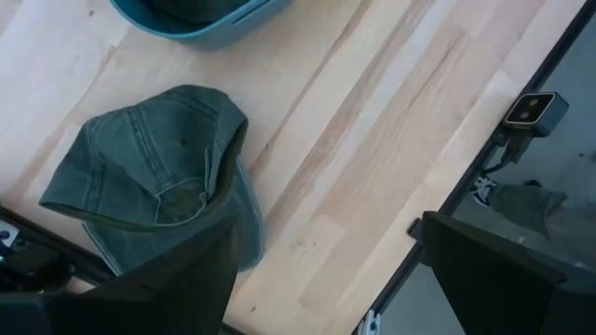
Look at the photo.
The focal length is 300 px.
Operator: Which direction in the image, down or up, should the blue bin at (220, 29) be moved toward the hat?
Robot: down
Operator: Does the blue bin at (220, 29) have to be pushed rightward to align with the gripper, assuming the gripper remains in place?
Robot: Yes.
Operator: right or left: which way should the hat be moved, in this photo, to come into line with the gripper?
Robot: right
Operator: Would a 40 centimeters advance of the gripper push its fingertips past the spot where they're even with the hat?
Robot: Yes.
